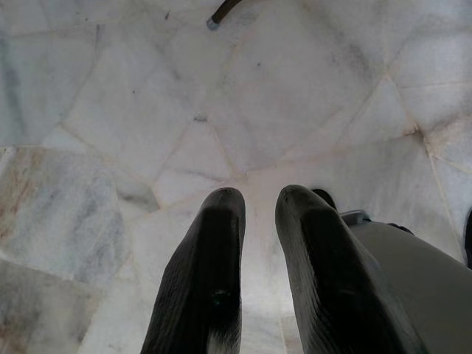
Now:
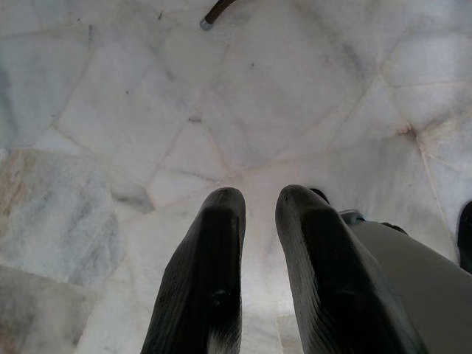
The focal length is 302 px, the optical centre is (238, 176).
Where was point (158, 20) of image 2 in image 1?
[165, 19]
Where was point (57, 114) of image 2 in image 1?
[65, 113]
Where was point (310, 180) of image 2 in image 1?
[316, 180]
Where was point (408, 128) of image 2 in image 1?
[415, 129]
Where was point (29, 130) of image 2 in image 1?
[37, 129]
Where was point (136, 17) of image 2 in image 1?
[143, 16]
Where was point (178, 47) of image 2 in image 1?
[185, 47]
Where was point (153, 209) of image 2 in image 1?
[158, 207]
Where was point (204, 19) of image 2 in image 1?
[211, 19]
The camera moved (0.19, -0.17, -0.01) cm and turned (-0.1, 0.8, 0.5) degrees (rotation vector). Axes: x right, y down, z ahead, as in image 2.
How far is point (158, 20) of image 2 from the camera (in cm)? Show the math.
Same point in image 1: (165, 19)
Lens distortion: small
With the camera's turn undone = (165, 19) rotated by (0.1, -0.8, -0.5) degrees = (159, 18)
Disparity in y = 18 − 20 = -2 px, too small to triangulate
Depth ≈ 74.3 cm
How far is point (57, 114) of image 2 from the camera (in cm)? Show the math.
Same point in image 1: (65, 113)
Lens distortion: small
With the camera's turn undone = (65, 113) rotated by (0.1, -0.8, -0.5) degrees = (59, 113)
Disparity in x = 59 − 57 = 2 px, too small to triangulate
Depth ≈ 81.0 cm
